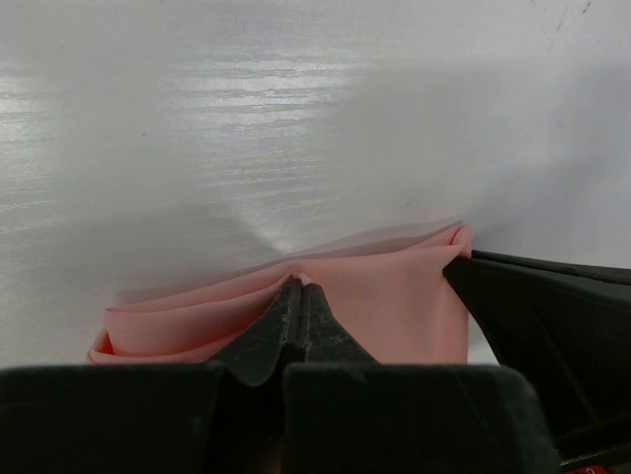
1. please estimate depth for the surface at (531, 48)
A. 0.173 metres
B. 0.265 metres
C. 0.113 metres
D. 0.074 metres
A. 0.173 metres
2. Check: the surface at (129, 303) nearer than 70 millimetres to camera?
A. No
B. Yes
A. No
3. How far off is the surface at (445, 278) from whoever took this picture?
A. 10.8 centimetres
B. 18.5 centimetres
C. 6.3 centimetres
B. 18.5 centimetres
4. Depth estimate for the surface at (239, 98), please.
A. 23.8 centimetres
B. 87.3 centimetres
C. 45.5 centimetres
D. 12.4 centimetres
D. 12.4 centimetres
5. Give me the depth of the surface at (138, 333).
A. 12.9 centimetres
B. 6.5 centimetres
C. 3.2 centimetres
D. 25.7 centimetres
A. 12.9 centimetres
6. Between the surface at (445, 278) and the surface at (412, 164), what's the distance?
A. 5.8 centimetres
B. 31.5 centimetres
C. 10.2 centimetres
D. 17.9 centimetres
A. 5.8 centimetres
